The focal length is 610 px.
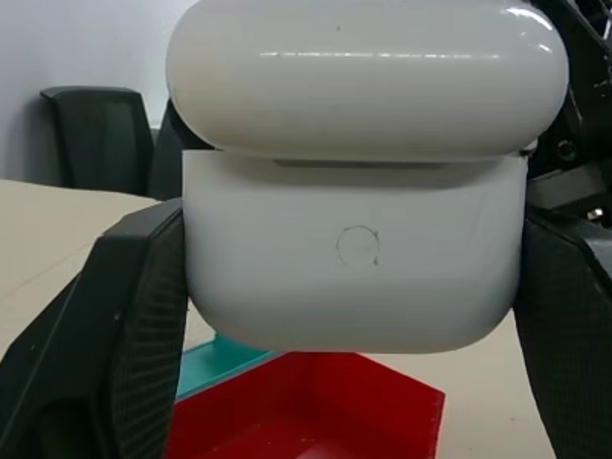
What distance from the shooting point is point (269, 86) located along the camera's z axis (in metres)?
0.07

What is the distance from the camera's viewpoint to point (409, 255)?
0.273ft

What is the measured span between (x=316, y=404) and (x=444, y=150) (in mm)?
260

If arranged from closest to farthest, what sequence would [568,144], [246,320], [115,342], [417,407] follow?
[115,342]
[246,320]
[568,144]
[417,407]

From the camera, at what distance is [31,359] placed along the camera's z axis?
65 millimetres

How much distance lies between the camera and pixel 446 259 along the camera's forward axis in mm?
83

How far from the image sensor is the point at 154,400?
0.246 feet

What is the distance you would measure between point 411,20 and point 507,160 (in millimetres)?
24

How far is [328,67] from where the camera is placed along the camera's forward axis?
0.07m

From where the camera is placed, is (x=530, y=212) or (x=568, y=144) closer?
(x=530, y=212)

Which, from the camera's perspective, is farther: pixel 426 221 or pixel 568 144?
pixel 568 144

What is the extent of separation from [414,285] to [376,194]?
0.01 meters

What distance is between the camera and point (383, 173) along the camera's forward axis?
84mm

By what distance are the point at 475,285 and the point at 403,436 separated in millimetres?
230

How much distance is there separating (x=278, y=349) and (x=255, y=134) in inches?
1.39

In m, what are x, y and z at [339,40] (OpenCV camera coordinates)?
(0.004, -0.023, 0.073)

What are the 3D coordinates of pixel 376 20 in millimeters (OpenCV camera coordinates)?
(9, -26, 74)

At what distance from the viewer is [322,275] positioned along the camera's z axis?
0.08 meters

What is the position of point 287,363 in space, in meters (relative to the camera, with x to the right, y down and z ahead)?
(-0.009, 0.066, 0.305)

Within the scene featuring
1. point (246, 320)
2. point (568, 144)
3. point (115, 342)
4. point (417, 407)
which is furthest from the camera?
point (417, 407)

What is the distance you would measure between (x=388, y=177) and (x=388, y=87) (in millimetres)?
15

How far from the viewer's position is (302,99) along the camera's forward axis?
73mm
